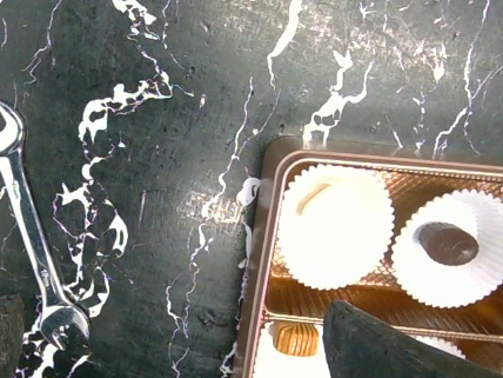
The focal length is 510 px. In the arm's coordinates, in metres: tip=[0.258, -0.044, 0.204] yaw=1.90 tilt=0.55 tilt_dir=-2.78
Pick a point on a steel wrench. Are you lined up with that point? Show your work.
Steel wrench: pixel (65, 320)
Where the gripper would land: (179, 183)
Gap right in the image ≈ -0.082 m
Gap up in the image ≈ -0.100 m
Image right, in the arm's axes = (cos(yaw), sin(yaw)) = (cos(1.90), sin(1.90)) = (-0.323, 0.946)
Image up, in the arm's axes = (-sin(yaw), cos(yaw)) = (-0.946, -0.323)
Move = gap right × image right + gap up × image up = -0.082 × (-0.323, 0.946) + (-0.100) × (-0.946, -0.323) = (0.121, -0.045) m
New position = tip + move = (0.258, -0.044) + (0.121, -0.045) = (0.379, -0.089) m
Length of the move = √(0.121² + (-0.045)²) = 0.129 m
Lined up (within 0.02 m)? 0.129 ≥ 0.02, so no
